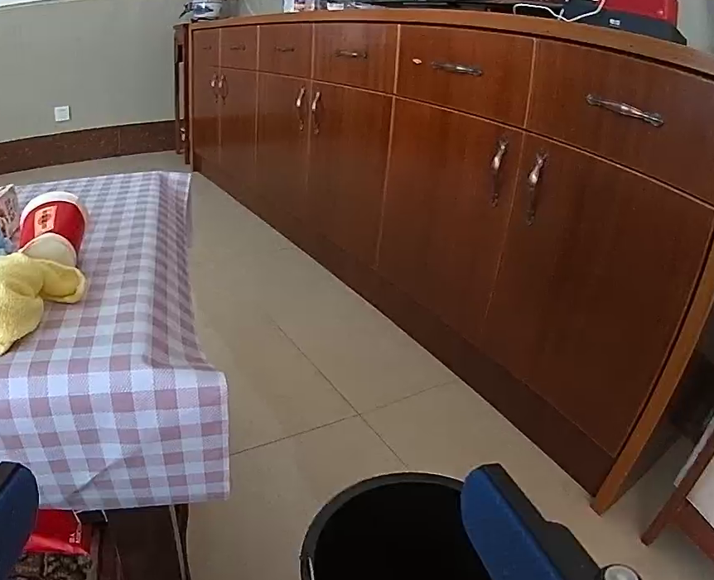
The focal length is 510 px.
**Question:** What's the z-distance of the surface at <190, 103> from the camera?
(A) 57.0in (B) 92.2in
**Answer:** B

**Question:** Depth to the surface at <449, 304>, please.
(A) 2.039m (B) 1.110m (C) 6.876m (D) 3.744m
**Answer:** B

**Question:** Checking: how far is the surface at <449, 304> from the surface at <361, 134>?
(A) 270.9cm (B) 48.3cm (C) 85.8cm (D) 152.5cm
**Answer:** B

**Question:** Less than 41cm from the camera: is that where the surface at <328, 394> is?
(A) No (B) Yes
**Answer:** A

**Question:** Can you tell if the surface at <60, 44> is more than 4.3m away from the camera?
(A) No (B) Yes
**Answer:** A

